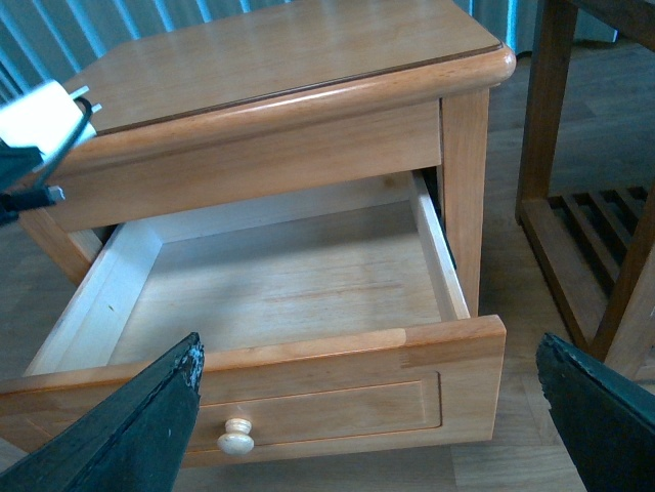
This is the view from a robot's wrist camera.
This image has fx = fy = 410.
Order the slatted wooden rack at pixel (594, 227) and the open drawer at pixel (435, 251) by distance to the camera: which is closest?
A. the slatted wooden rack
B. the open drawer
B

What distance is there between the open drawer at pixel (435, 251) and the slatted wooden rack at pixel (594, 227)?
A. 58.2 cm
B. 32.8 cm
A

I want to know how far pixel (636, 134) is from pixel (580, 127).
A. 128.9 cm
B. 12.7 cm
C. 27.4 cm
D. 59.5 cm
B

Can you tell if pixel (300, 388) is closer to the camera than pixel (535, 197)?
A. Yes
B. No
A

Judging by depth only, is pixel (332, 381) nearer to the viewer than pixel (580, 127)?
A. Yes
B. No
A

Estimate the camera's range to pixel (89, 325).
A. 38.7 cm
B. 76.7 cm
A

Who's farther from the camera here, pixel (139, 399) or pixel (636, 134)?
A. pixel (139, 399)
B. pixel (636, 134)
B

Between pixel (139, 399) and pixel (332, 381), what's the distance?
A. 1.8 cm
B. 3.9 cm
C. 8.7 cm
D. 19.0 cm
D

